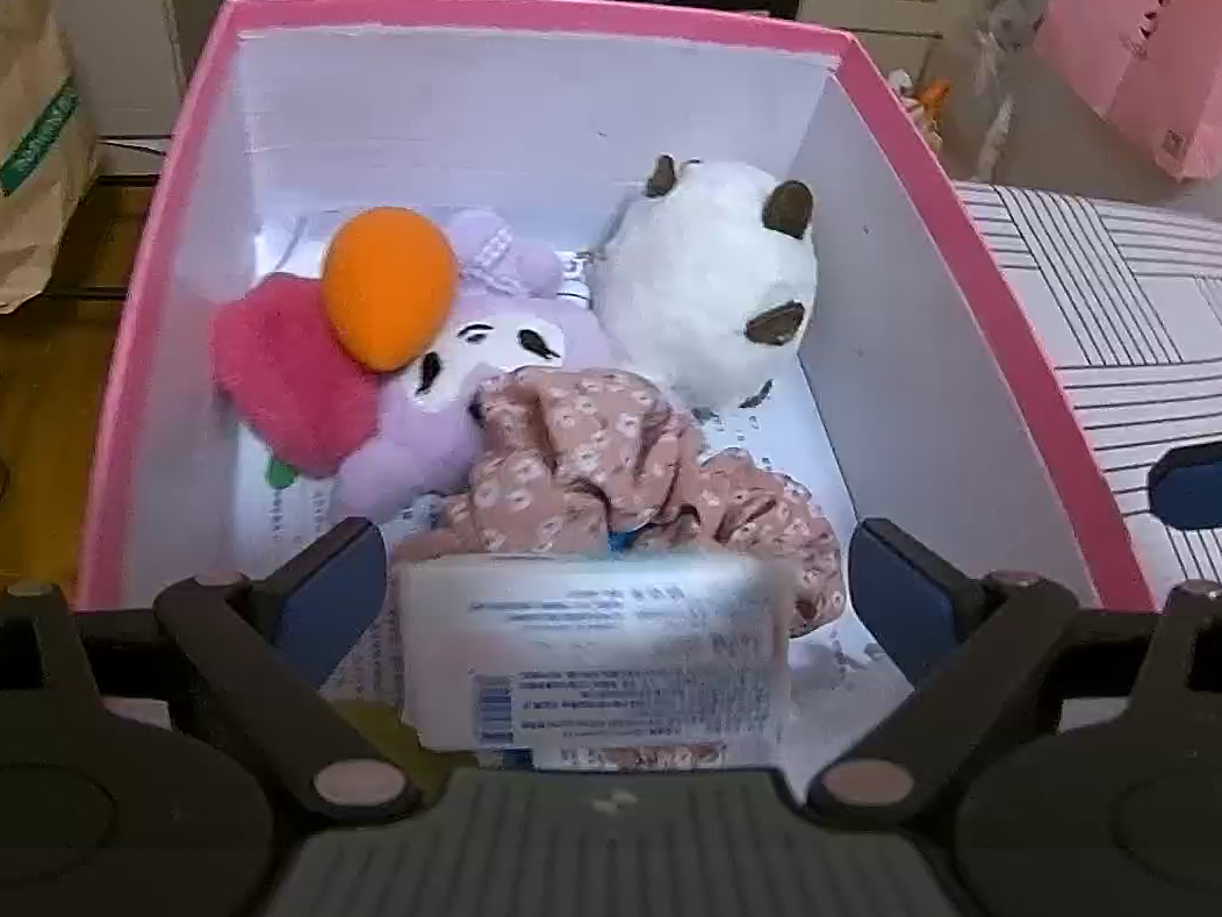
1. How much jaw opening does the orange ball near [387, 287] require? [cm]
Approx. 4.1 centimeters.
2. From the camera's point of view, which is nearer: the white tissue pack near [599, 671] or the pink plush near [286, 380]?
The white tissue pack.
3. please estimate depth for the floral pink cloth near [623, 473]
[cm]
Approx. 20.6 centimeters.
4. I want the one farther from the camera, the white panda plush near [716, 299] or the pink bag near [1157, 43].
The pink bag.
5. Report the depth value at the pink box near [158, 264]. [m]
Approx. 0.170 meters.
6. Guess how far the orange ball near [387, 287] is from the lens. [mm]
Approx. 232 millimeters.
